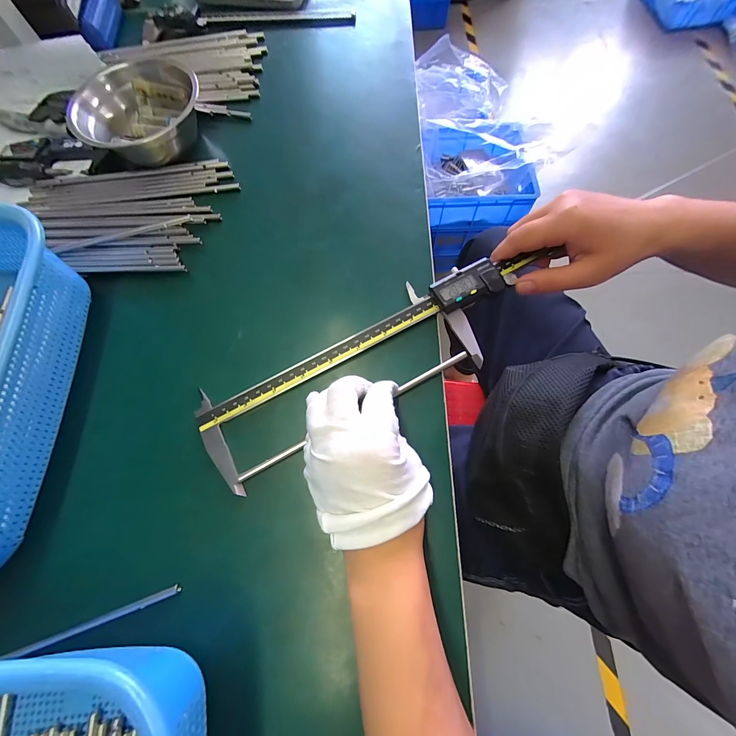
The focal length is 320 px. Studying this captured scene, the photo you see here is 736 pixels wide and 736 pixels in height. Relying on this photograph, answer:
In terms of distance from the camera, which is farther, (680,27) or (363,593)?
(680,27)

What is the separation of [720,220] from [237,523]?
1.405 feet

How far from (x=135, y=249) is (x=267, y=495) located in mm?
262

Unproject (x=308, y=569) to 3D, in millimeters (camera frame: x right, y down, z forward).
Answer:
(-41, 140, 225)

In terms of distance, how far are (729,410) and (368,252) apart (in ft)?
0.903

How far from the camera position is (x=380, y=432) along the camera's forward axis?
0.197 metres

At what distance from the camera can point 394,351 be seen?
0.273 m

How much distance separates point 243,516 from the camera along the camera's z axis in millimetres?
237

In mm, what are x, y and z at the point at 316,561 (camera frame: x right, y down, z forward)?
(-36, 136, 227)

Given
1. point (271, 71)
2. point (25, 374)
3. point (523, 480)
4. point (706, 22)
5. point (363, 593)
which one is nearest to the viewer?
point (363, 593)

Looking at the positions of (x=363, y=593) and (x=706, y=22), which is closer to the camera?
(x=363, y=593)

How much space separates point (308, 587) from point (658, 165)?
5.868ft

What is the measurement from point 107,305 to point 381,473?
29.9 centimetres

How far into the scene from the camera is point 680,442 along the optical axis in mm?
187

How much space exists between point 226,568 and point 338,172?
371mm

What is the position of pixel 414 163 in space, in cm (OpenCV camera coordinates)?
(4.9, -21.4, 33.8)

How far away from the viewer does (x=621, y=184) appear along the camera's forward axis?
4.125ft

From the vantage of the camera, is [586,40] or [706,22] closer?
[706,22]

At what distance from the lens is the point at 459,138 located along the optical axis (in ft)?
3.106

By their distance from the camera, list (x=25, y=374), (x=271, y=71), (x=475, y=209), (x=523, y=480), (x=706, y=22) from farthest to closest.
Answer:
(x=706, y=22) > (x=475, y=209) > (x=271, y=71) > (x=523, y=480) > (x=25, y=374)

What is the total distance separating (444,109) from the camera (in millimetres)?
1172

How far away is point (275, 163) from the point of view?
0.342 metres

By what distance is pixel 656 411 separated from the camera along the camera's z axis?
0.222m
